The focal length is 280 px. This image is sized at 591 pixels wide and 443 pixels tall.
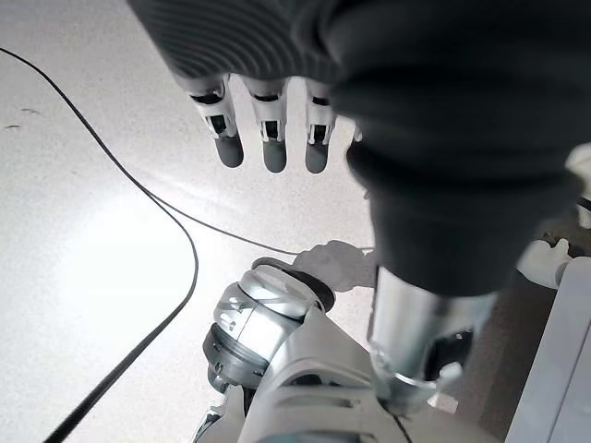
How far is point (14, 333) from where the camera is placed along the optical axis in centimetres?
59.7

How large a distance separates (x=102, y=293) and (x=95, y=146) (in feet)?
1.03

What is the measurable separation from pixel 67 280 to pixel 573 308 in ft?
3.32

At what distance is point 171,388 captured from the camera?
0.61 meters

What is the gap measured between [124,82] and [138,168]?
18.9 centimetres

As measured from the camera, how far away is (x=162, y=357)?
2.006 ft

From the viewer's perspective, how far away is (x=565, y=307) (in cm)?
55.6

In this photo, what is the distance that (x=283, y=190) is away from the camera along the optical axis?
2.209ft

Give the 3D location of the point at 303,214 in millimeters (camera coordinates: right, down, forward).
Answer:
(28, -66, 676)

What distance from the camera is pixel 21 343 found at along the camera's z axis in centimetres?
59.8

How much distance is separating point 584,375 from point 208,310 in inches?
27.32

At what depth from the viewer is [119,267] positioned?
0.61 metres

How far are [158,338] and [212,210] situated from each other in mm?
301

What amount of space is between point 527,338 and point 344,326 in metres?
0.44

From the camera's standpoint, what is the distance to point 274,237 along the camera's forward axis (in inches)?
26.05

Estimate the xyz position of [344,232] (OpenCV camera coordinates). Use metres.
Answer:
(0.129, -0.024, 0.685)

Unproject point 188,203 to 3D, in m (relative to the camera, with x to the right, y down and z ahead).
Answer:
(-0.230, -0.086, 0.633)

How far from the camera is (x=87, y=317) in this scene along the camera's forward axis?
0.61 metres
